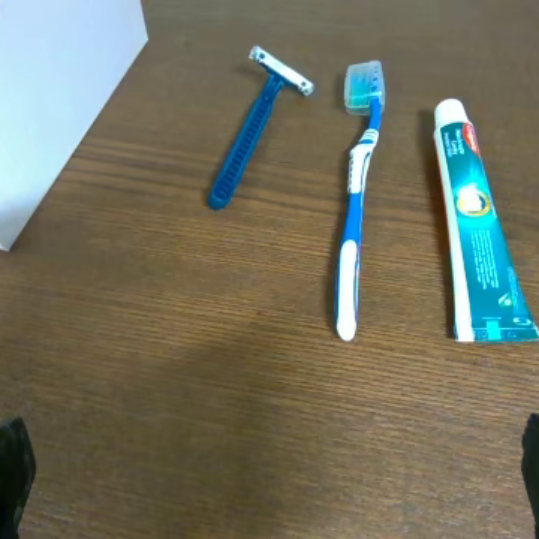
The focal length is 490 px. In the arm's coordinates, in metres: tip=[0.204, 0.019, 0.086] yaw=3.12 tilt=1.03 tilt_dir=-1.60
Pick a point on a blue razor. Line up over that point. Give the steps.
Blue razor: pixel (282, 75)
Where the gripper would land: (263, 517)
Gap right in the image ≈ 0.008 m
Gap up in the image ≈ 0.241 m
Image right, in the arm's axes = (cos(yaw), sin(yaw)) = (cos(3.12), sin(3.12)) = (-1.000, 0.022)
Image up, in the arm's axes = (-sin(yaw), cos(yaw)) = (-0.022, -1.000)
Move = gap right × image right + gap up × image up = 0.008 × (-1.000, 0.022) + 0.241 × (-0.022, -1.000) = (-0.013, -0.241) m
New position = tip + move = (0.204, 0.019) + (-0.013, -0.241) = (0.191, -0.222) m
Length of the move = √((-0.013)² + (-0.241)²) = 0.241 m
Lined up to begin with (within 0.02 m)? 0.241 ≥ 0.02, so no
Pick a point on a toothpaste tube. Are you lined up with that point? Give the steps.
Toothpaste tube: pixel (491, 313)
Where the gripper would land: (263, 517)
Gap right in the image ≈ 0.097 m
Gap up in the image ≈ 0.079 m
Image right, in the arm's axes = (cos(yaw), sin(yaw)) = (cos(3.12), sin(3.12)) = (-1.000, 0.022)
Image up, in the arm's axes = (-sin(yaw), cos(yaw)) = (-0.022, -1.000)
Move = gap right × image right + gap up × image up = 0.097 × (-1.000, 0.022) + 0.079 × (-0.022, -1.000) = (-0.099, -0.077) m
New position = tip + move = (0.204, 0.019) + (-0.099, -0.077) = (0.105, -0.058) m
Length of the move = √((-0.099)² + (-0.077)²) = 0.125 m
Lined up (within 0.02 m)? 0.125 ≥ 0.02, so no
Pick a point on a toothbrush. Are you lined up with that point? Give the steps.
Toothbrush: pixel (366, 75)
Where the gripper would land: (263, 517)
Gap right in the image ≈ 0.060 m
Gap up in the image ≈ 0.243 m
Image right, in the arm's axes = (cos(yaw), sin(yaw)) = (cos(3.12), sin(3.12)) = (-1.000, 0.022)
Image up, in the arm's axes = (-sin(yaw), cos(yaw)) = (-0.022, -1.000)
Move = gap right × image right + gap up × image up = 0.060 × (-1.000, 0.022) + 0.243 × (-0.022, -1.000) = (-0.065, -0.242) m
New position = tip + move = (0.204, 0.019) + (-0.065, -0.242) = (0.139, -0.223) m
Length of the move = √((-0.065)² + (-0.242)²) = 0.251 m
Lined up (within 0.02 m)? 0.251 ≥ 0.02, so no
